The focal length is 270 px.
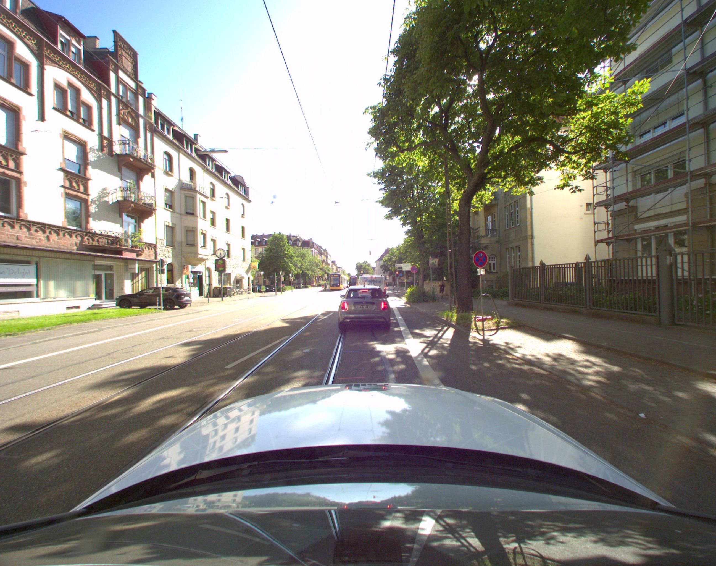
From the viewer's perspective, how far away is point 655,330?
6882 millimetres

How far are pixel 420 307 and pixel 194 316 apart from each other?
514 inches

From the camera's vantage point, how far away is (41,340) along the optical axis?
28.3ft

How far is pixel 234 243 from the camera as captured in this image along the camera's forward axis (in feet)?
127

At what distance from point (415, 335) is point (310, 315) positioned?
6.39 m

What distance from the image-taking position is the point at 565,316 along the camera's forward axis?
9728mm

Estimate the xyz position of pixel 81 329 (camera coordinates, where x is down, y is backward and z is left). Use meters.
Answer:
(1.84, -10.43, 10.95)

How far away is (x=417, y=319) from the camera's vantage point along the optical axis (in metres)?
11.4

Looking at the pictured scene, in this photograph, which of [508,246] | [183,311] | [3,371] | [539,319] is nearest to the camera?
[3,371]

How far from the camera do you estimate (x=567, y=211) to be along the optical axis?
22436 mm

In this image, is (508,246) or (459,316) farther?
(508,246)

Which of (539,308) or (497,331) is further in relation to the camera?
(539,308)

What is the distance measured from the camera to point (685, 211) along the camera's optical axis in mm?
11711

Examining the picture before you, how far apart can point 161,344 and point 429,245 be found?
20854 millimetres

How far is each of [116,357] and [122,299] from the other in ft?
50.5

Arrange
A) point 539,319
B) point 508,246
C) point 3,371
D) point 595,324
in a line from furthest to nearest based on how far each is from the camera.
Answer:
point 508,246 → point 539,319 → point 595,324 → point 3,371

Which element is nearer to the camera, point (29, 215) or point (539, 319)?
point (539, 319)

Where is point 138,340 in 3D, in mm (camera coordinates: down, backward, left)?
(1747, -8000, 6697)

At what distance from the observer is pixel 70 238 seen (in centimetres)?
1650

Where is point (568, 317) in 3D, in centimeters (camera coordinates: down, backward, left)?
(126, -945, -726)

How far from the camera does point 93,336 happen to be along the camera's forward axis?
924cm

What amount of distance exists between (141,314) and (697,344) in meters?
21.1

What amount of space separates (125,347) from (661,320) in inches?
574
